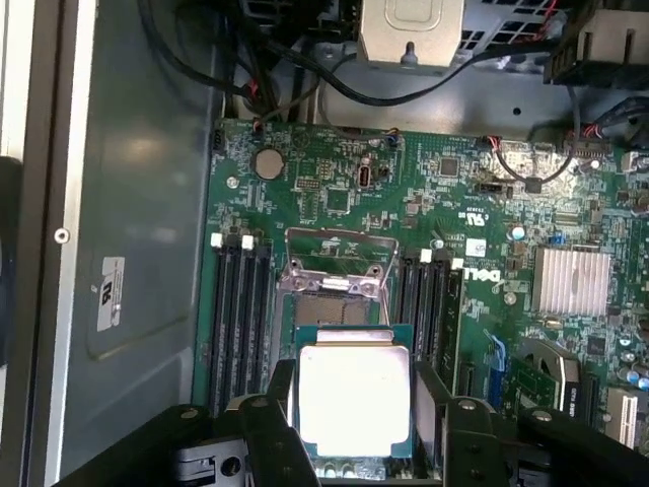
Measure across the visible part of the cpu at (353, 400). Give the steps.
Physical size ≈ 4.2 cm
Edge pixels: (353, 329), (353, 457)
Apparent size = 457 - 329 = 128 px
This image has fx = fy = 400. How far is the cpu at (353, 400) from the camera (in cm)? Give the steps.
Depth = focal length · physical size / apparent size = 400 · 4.2 / 128 = 13.1 cm
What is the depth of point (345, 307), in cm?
26.7
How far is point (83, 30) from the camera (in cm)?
12.3
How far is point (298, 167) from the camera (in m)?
0.274
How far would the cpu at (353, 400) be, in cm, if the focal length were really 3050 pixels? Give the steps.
Depth = focal length · physical size / apparent size = 3050 · 4.2 / 128 = 100.1 cm
